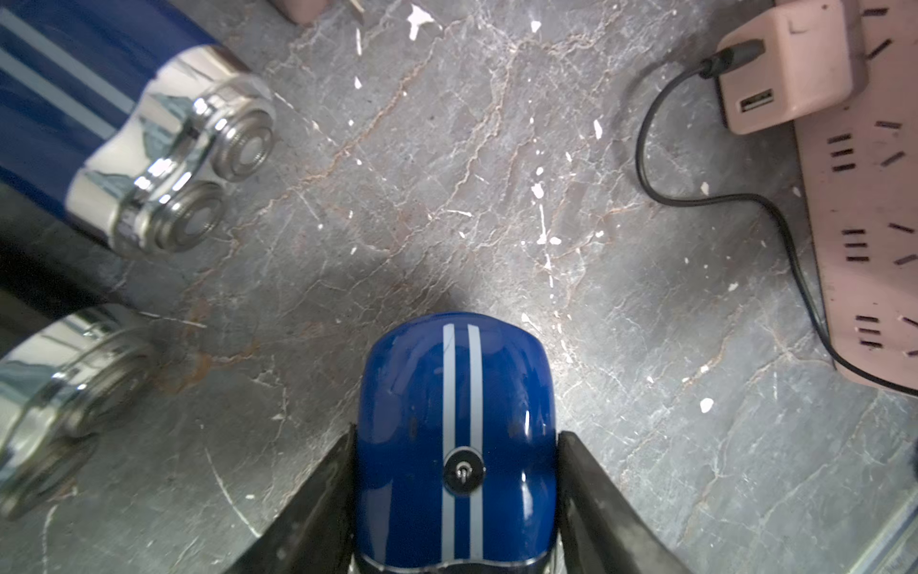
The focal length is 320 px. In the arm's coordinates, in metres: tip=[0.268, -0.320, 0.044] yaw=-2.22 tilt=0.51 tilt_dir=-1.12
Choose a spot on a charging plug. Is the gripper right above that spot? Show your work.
Charging plug: pixel (808, 72)
Going straight down, the gripper lands at: (457, 455)
Error right in the image ≈ 0.139 m
Error up in the image ≈ 0.122 m
Image right, in the arm's axes = (cos(yaw), sin(yaw)) = (cos(-2.22), sin(-2.22)) = (-0.605, -0.797)
Image up, in the arm's axes = (-sin(yaw), cos(yaw)) = (0.797, -0.605)
Move = error right × image right + error up × image up = 0.139 × (-0.605, -0.797) + 0.122 × (0.797, -0.605) = (0.013, -0.185) m
New position = tip + move = (0.268, -0.320) + (0.013, -0.185) = (0.281, -0.505) m
Length of the move = √(0.013² + (-0.185)²) = 0.185 m
Lined up (within 0.02 m)? 0.185 ≥ 0.02, so no
